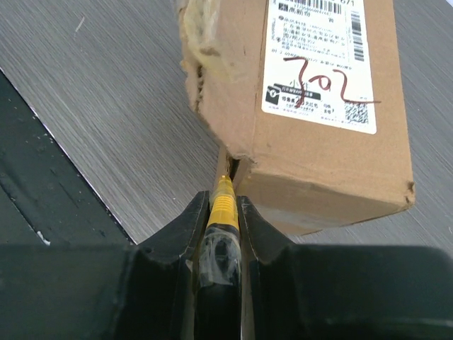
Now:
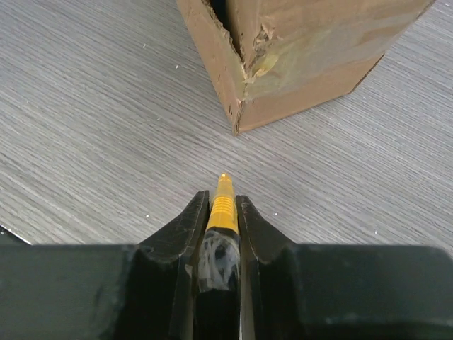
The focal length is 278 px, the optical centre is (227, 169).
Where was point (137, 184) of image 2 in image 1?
[174, 176]
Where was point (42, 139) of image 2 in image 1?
[122, 124]
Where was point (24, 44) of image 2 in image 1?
[130, 58]
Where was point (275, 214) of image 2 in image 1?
hidden
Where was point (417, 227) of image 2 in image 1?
hidden
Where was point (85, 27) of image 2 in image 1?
[172, 62]
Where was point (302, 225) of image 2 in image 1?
hidden
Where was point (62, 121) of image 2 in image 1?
[139, 117]
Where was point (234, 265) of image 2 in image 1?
moved
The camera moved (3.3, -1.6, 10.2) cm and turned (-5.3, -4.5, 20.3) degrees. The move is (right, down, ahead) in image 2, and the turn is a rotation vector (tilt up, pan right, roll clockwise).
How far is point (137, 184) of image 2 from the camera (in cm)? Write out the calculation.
Match in image 1: (174, 176)
Lens distortion: small
Corrected for the turn = (174, 176) rotated by (5.3, 4.5, -20.3) degrees = (197, 165)
Parallax in x = 197 - 137 = 60 px
Pixels from centre = 197 - 227 = -30 px
Depth = (focal length * move right - pixels from centre * move ahead) / parallax = (278 * 3.3 - (-30) * 10.2) / 60 = (917.4 - (-306)) / 60 = 1223.4 / 60 = 20.4 cm
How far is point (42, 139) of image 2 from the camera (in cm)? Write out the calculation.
Match in image 1: (122, 124)
Lens distortion: small
Corrected for the turn = (122, 124) rotated by (5.3, 4.5, -20.3) degrees = (131, 135)
Parallax in x = 131 - 42 = 89 px
Pixels from centre = 131 - 227 = -96 px
Depth = (focal length * move right - pixels from centre * move ahead) / parallax = (278 * 3.3 - (-96) * 10.2) / 89 = (917.4 - (-979.2)) / 89 = 1896.6 / 89 = 21.3 cm
